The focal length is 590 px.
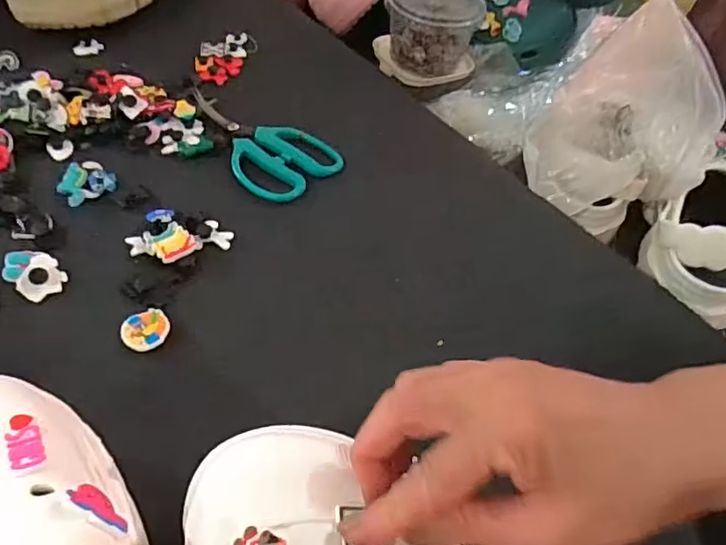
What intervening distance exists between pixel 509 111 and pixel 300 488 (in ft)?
1.962

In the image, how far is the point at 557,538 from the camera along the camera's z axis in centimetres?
20.7

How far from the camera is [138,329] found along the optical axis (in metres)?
0.362

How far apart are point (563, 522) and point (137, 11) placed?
2.058ft

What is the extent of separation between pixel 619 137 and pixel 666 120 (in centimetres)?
4.6

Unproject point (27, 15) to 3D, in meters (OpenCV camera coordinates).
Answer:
(-0.337, -0.258, 0.580)

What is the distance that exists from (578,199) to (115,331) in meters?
0.428

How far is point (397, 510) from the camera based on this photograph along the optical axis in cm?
22.2

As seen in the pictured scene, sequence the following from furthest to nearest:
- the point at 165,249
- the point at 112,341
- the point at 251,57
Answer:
the point at 251,57, the point at 165,249, the point at 112,341

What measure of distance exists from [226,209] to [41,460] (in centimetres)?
26.1

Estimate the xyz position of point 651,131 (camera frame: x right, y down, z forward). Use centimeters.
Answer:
(27.8, -13.6, 57.2)

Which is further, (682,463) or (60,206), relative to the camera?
(60,206)

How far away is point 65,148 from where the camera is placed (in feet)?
1.578

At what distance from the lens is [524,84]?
0.755m

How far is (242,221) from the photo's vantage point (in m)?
0.448

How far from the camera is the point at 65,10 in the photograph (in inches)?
22.39

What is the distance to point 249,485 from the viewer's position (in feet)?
0.794

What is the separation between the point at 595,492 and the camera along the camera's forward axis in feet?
0.661

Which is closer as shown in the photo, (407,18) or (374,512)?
(374,512)

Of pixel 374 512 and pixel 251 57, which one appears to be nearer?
pixel 374 512

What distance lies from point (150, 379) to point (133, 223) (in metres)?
0.141

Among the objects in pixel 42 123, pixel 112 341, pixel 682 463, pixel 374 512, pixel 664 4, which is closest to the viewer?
pixel 682 463

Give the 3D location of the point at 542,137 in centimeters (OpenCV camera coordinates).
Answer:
(18.9, -14.3, 62.2)
